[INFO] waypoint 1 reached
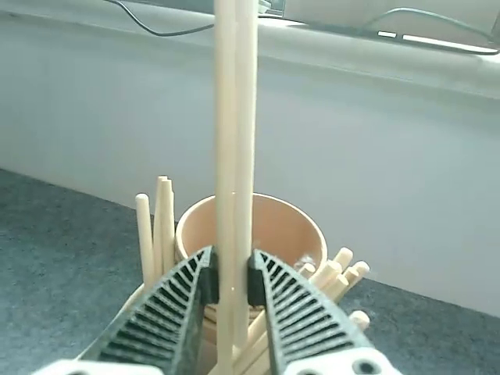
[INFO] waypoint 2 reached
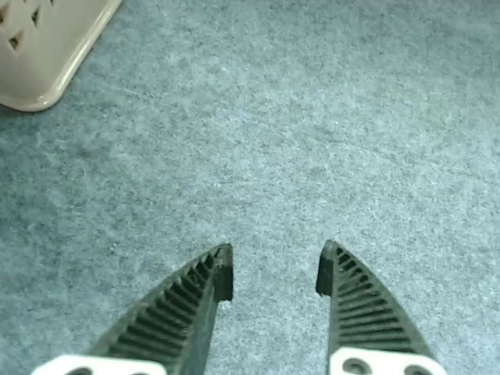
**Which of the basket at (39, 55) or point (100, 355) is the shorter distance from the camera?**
point (100, 355)

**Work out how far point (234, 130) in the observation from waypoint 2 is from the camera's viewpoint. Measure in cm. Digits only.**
23.2

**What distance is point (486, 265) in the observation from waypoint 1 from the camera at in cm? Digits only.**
49.3

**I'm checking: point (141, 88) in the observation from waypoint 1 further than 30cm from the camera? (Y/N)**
Y

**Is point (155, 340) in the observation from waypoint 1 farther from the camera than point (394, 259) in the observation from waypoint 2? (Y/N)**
N

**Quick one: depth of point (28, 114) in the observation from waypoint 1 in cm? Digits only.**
62.0

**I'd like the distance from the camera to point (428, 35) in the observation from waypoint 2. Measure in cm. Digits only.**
30.6

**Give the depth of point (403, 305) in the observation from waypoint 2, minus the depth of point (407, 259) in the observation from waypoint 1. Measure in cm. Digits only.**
-30.9

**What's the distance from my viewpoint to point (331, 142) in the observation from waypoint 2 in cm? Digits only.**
24.6

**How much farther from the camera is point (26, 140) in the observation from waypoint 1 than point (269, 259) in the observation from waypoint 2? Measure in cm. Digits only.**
43.9

